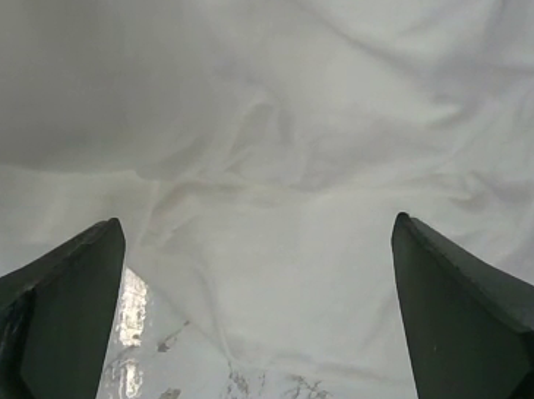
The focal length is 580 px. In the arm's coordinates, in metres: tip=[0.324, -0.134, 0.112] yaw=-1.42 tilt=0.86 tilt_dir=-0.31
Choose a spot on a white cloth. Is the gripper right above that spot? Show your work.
White cloth: pixel (239, 65)
Spot straight below the gripper: (148, 179)
Error right in the image ≈ 0.040 m
Error up in the image ≈ 0.046 m
Image right, in the arm's axes = (cos(yaw), sin(yaw)) = (cos(-1.42), sin(-1.42)) = (0.150, -0.989)
Image up, in the arm's axes = (-sin(yaw), cos(yaw)) = (0.989, 0.150)
Move = error right × image right + error up × image up = 0.040 × (0.150, -0.989) + 0.046 × (0.989, 0.150) = (0.051, -0.033) m
Target = tip + move = (0.324, -0.134) + (0.051, -0.033) = (0.375, -0.167) m
Length of the move = √(0.051² + (-0.033)²) = 0.061 m
Lined up (within 0.02 m)? 0.061 ≥ 0.02, so no
